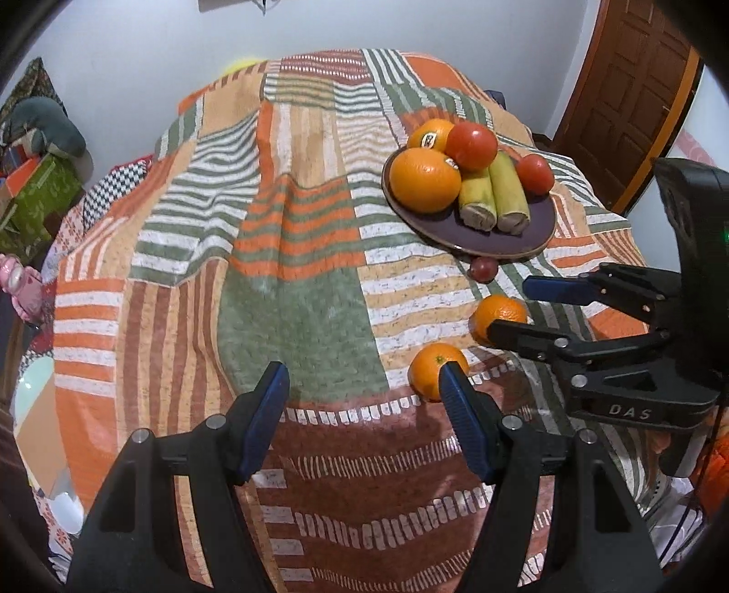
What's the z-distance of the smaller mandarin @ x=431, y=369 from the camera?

Approximately 15.0 cm

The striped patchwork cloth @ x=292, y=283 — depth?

Approximately 21.4 cm

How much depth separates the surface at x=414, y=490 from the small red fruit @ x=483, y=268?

Approximately 8.1 cm

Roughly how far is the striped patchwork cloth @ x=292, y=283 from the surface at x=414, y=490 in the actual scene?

Approximately 16.9 cm

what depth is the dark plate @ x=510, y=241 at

Approximately 23.9 cm

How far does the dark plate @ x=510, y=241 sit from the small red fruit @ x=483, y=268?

Approximately 6.4 cm

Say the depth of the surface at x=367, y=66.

Approximately 44.2 cm

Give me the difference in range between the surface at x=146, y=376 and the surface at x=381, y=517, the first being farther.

Approximately 5.1 cm

